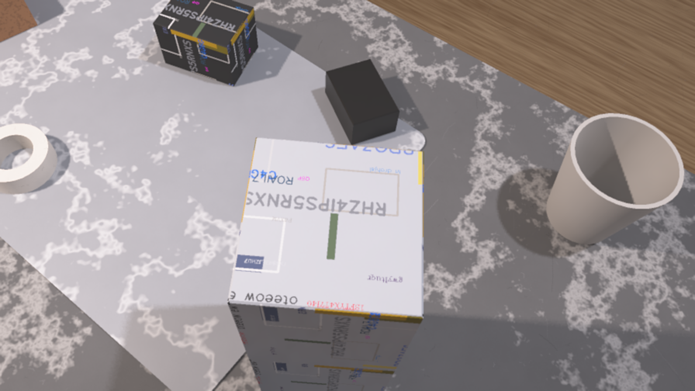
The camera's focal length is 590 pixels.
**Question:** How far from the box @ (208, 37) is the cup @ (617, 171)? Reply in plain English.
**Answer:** The distance of the cup @ (617, 171) from the box @ (208, 37) is about 0.339 m.

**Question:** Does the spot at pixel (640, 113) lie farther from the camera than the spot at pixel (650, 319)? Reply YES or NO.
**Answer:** YES.

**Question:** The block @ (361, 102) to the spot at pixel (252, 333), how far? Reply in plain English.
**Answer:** The vector from the block @ (361, 102) to the spot at pixel (252, 333) has a length of 0.276 m.

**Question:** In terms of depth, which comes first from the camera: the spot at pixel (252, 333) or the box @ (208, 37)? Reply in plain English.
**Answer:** Depth-wise, of the spot at pixel (252, 333) and the box @ (208, 37), the nearer is the spot at pixel (252, 333).

